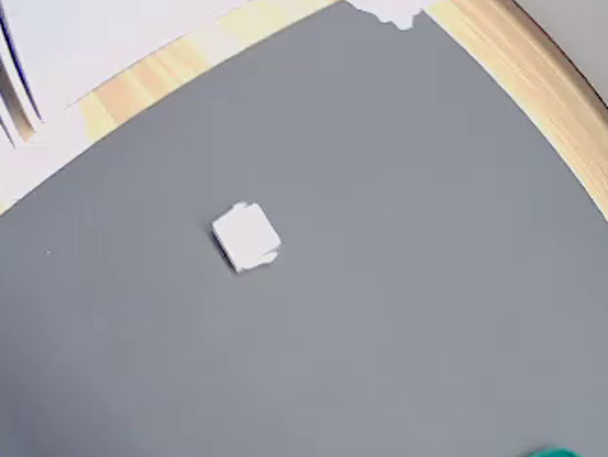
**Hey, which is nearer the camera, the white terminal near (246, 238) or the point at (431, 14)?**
white terminal near (246, 238)

